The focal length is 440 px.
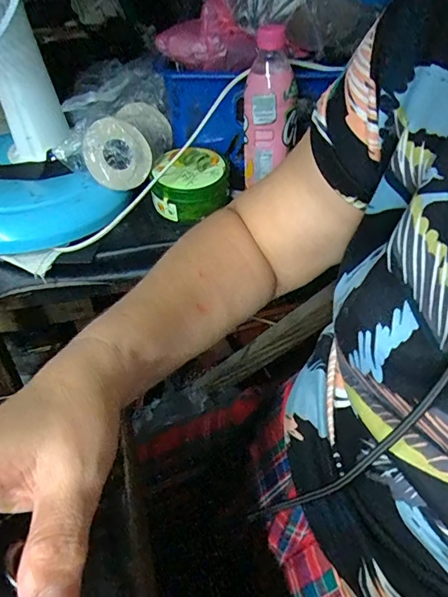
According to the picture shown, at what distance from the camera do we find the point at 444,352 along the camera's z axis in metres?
0.197

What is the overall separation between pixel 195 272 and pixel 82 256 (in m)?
0.281

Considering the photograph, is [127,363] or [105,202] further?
[105,202]

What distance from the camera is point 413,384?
0.210 meters

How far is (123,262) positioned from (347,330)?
36.6cm

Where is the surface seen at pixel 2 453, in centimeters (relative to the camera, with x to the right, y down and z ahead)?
(-8.0, 5.6, 15.9)

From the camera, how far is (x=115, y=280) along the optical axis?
553 mm

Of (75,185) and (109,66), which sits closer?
(75,185)

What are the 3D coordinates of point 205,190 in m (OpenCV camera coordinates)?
(-0.023, -0.136, 0.549)

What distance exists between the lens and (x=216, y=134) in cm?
57.7

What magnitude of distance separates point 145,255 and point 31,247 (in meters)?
0.133

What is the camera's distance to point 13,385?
65.1 centimetres

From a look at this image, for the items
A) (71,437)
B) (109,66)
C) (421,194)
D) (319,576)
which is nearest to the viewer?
(71,437)

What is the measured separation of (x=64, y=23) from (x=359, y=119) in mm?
1453

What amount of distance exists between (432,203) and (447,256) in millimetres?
26

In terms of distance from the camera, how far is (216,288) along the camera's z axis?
1.002ft

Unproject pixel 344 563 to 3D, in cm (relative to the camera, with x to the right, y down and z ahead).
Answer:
(6.7, 14.7, 24.3)

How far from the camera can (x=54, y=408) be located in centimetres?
17.9

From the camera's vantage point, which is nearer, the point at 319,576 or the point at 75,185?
the point at 319,576

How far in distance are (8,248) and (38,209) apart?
0.058 metres

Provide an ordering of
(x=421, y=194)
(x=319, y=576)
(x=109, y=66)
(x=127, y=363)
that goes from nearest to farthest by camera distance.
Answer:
(x=421, y=194)
(x=127, y=363)
(x=319, y=576)
(x=109, y=66)

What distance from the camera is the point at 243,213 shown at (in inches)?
13.56

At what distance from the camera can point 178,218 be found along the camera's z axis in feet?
1.878
